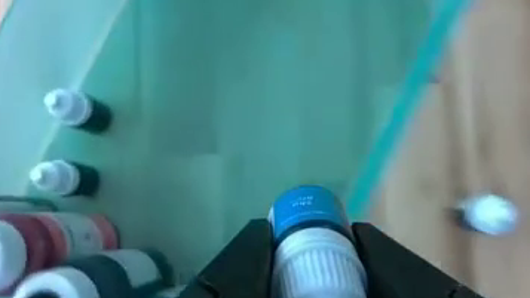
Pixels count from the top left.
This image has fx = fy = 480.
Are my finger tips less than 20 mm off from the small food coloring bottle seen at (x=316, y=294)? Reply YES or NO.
NO
